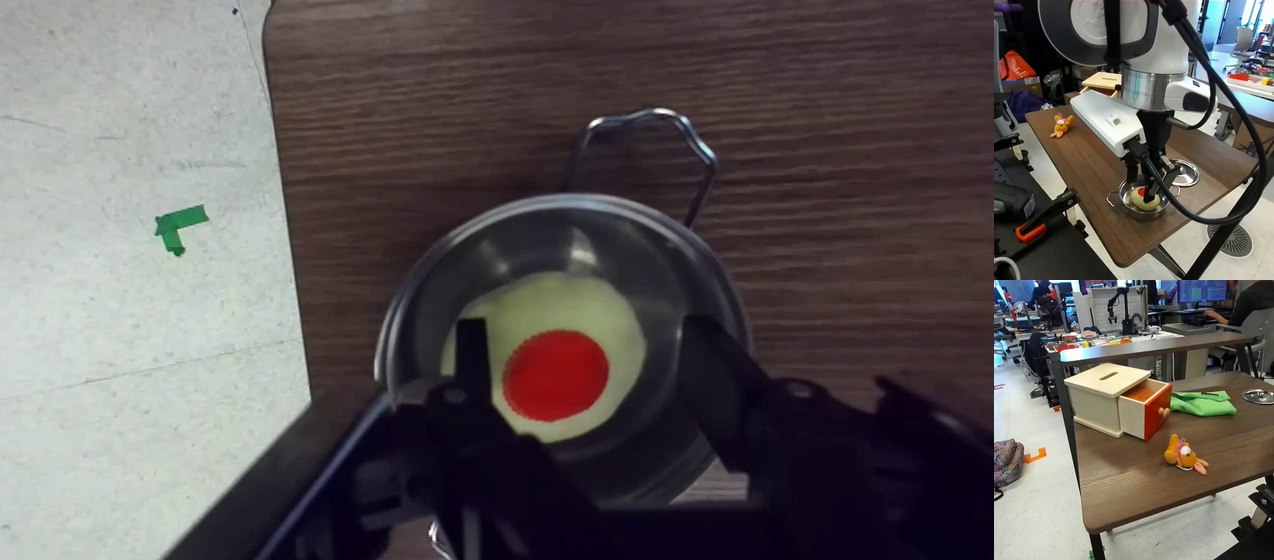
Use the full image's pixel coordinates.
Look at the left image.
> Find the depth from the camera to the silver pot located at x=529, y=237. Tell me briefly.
Maybe 17.5 centimetres.
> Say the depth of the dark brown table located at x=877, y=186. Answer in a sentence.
Its depth is about 18.7 centimetres.
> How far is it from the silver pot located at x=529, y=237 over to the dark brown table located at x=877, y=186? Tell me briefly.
Roughly 10.0 centimetres.
